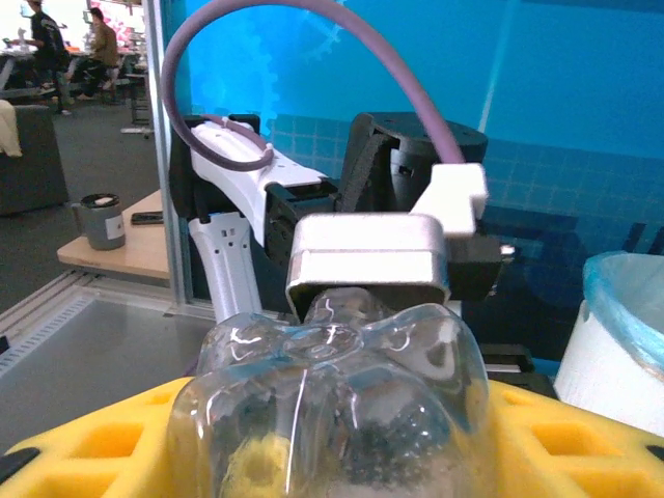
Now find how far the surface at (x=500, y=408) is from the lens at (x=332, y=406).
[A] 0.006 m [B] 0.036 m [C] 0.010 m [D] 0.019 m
[B] 0.036 m
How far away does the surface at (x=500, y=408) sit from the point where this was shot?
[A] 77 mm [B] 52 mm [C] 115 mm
[A] 77 mm
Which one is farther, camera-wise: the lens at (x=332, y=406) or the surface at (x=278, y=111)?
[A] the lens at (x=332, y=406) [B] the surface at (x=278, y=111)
[B] the surface at (x=278, y=111)
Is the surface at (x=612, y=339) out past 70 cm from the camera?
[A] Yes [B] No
[B] No
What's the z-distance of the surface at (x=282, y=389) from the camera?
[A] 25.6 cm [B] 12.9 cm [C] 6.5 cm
[C] 6.5 cm
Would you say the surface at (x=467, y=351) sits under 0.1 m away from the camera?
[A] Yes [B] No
[A] Yes
